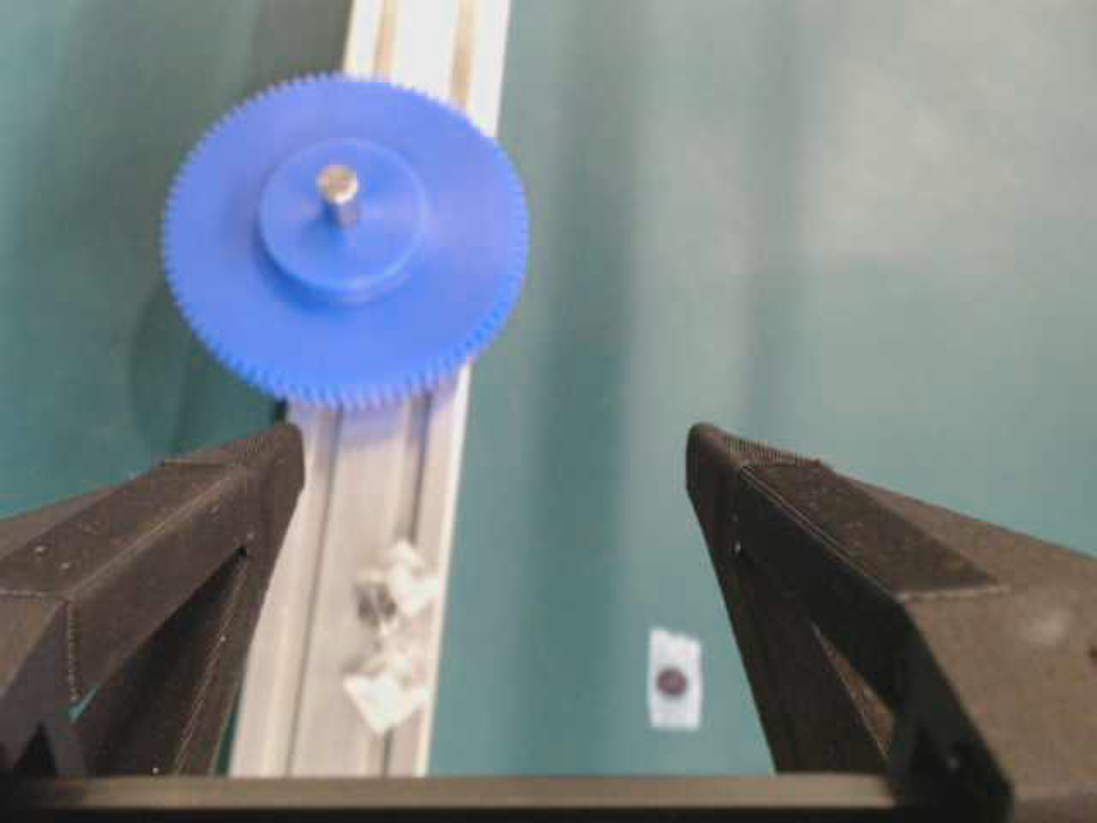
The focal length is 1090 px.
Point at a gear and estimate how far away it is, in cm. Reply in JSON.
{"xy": [348, 223], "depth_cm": 34.2}
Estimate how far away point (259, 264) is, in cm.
34.7
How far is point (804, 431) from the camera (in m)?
0.40
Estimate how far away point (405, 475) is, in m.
0.37
